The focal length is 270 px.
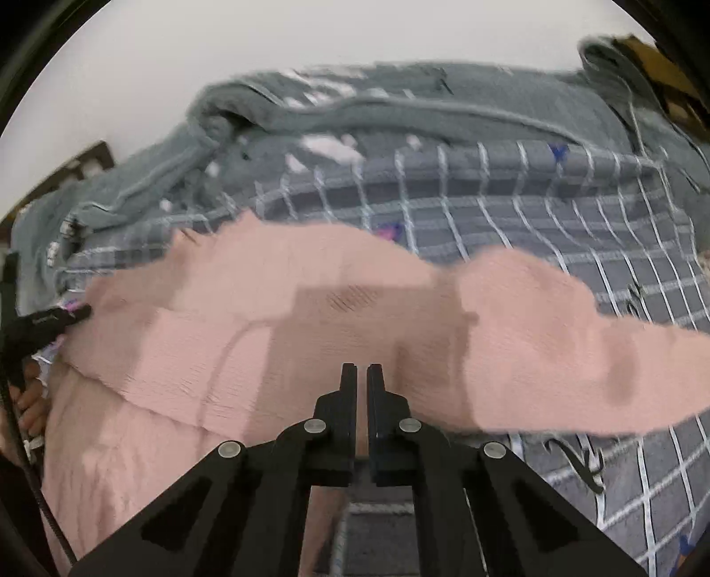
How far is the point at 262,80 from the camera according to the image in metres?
0.286

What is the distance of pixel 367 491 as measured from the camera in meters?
0.106

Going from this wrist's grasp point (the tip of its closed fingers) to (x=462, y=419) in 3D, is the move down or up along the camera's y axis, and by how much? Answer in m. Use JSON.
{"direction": "down", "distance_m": 0.021}

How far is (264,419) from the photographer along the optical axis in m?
0.134

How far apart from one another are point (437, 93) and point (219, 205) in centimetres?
31.2

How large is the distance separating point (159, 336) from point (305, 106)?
12.56 inches

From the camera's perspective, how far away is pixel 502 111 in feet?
0.735

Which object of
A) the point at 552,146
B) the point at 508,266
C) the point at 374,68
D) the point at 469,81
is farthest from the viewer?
the point at 374,68

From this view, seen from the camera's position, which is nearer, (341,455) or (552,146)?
(341,455)

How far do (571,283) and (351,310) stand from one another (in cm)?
14.4

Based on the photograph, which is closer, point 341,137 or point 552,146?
point 552,146

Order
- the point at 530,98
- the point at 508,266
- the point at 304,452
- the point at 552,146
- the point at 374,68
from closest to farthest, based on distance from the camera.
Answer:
the point at 304,452, the point at 508,266, the point at 552,146, the point at 530,98, the point at 374,68

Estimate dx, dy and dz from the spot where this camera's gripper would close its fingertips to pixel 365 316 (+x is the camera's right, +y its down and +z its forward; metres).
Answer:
(0.002, -0.027, 0.050)

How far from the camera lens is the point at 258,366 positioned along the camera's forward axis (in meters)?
0.160

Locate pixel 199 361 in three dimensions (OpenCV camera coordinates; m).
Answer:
(-0.113, 0.041, 0.166)

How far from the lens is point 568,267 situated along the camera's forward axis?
0.583 ft

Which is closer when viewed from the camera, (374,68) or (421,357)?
(421,357)

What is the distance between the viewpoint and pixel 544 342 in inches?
4.80

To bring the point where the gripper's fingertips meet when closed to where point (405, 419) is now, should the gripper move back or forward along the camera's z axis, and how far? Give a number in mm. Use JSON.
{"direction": "back", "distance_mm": 46}

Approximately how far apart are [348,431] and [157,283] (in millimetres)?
295

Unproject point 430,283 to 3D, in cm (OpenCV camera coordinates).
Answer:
(4.9, -1.3, 18.8)

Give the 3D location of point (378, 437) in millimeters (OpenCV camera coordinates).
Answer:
(6, 42, 79)

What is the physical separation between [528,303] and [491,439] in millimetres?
74

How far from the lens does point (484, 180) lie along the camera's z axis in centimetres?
23.5

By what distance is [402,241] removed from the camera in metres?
0.242

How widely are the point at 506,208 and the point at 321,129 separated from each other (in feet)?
0.768

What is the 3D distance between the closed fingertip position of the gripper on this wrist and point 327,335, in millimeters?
50
